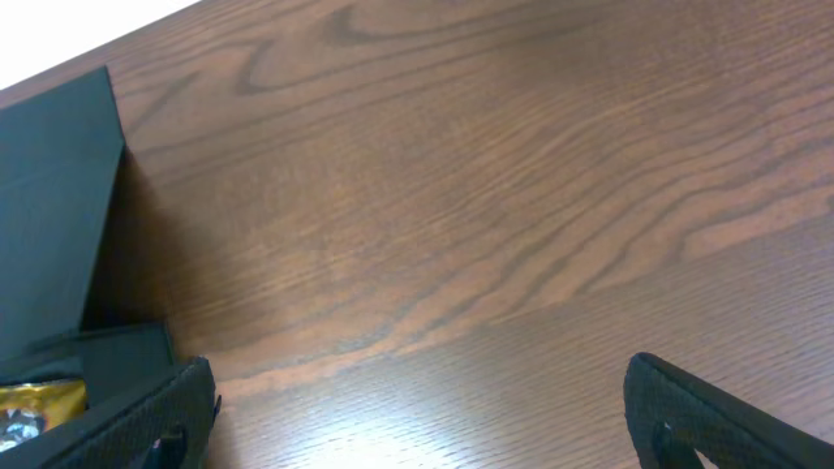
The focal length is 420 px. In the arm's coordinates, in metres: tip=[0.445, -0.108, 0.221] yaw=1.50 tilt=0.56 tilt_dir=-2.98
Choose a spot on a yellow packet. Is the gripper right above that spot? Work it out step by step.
Yellow packet: at (39, 405)
Going straight down, the gripper lands at: (458, 314)
Gap right in the image ≈ -0.331 m
Gap up in the image ≈ -0.076 m
Image right, in the arm's axes = (cos(yaw), sin(yaw)) = (cos(1.50), sin(1.50)) = (0.071, 0.997)
Image up, in the arm's axes = (-sin(yaw), cos(yaw)) = (-0.997, 0.071)
Move = gap right × image right + gap up × image up = -0.331 × (0.071, 0.997) + (-0.076) × (-0.997, 0.071) = (0.052, -0.335) m
Goal = tip + move = (0.445, -0.108) + (0.052, -0.335) = (0.497, -0.443) m
Length of the move = √(0.052² + (-0.335)²) = 0.339 m
Lined up (within 0.02 m)? 0.339 ≥ 0.02, so no
